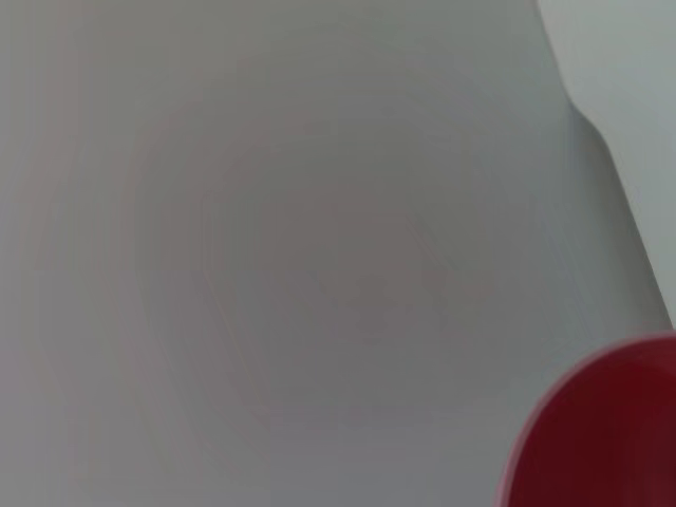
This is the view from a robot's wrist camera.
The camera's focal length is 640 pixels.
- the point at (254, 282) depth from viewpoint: 17 inches
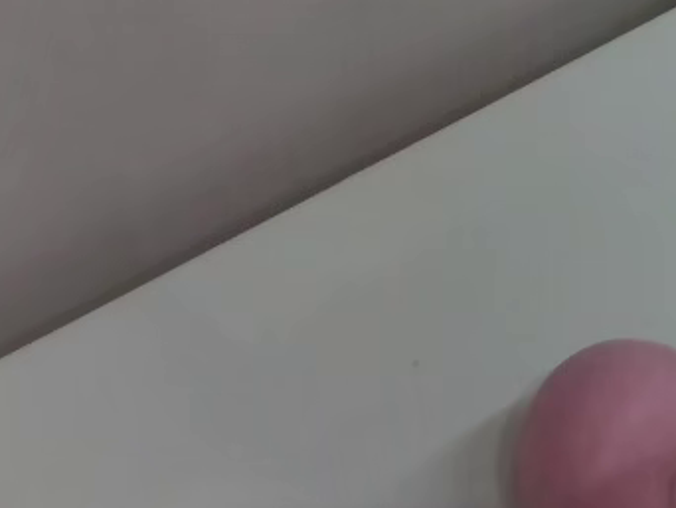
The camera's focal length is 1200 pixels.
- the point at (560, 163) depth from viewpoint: 17 inches
